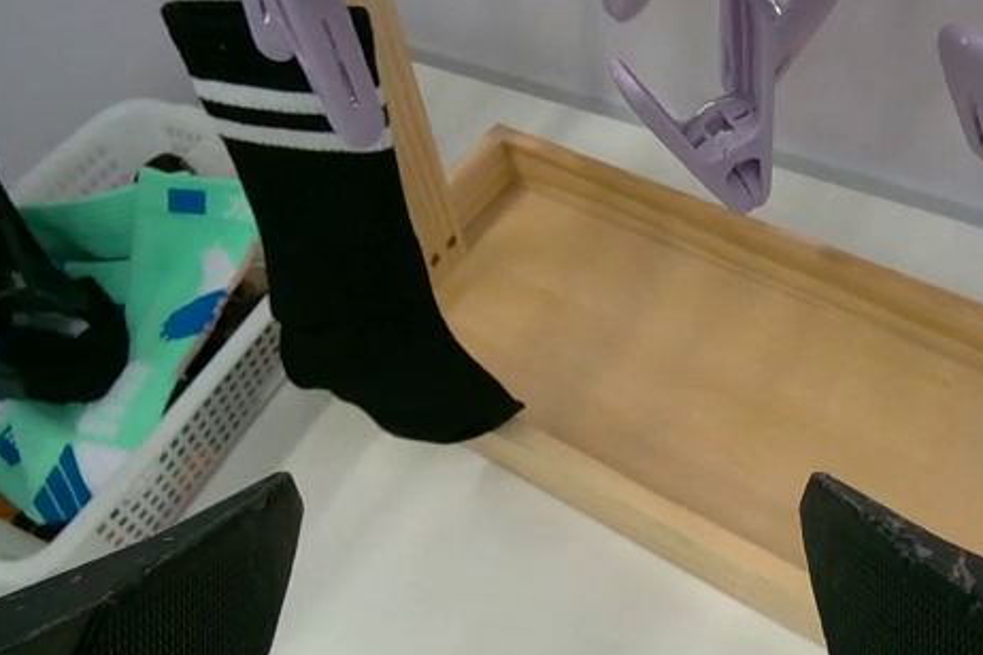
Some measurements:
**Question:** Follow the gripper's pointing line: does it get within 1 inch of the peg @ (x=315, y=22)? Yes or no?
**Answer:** No

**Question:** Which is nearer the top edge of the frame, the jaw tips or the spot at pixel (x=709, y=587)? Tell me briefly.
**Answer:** The jaw tips are nearer the top of the frame than the spot at pixel (x=709, y=587).

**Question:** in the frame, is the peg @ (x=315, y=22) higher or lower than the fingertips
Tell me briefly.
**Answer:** In the frame, the peg @ (x=315, y=22) appears higher than the fingertips.

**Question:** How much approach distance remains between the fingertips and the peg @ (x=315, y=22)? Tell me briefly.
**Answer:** Looks like 5 inches.

